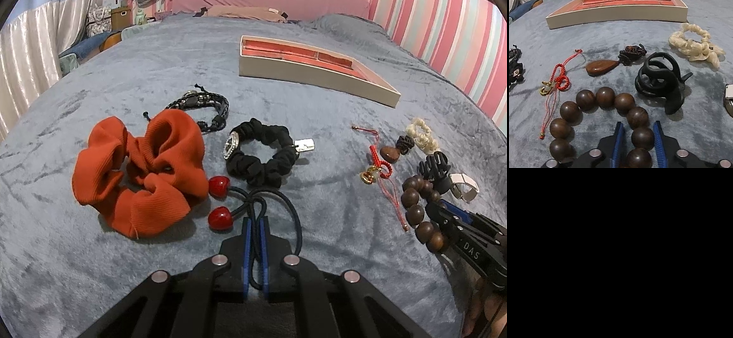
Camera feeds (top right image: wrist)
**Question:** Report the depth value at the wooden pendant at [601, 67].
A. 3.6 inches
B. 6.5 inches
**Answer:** B.

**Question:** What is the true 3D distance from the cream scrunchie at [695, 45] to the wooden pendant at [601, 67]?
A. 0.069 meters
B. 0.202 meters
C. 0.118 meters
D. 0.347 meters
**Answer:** C.

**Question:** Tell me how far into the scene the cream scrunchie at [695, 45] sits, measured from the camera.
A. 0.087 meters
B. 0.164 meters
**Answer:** B.

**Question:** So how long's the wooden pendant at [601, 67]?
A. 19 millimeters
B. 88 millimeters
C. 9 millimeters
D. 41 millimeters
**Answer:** D.

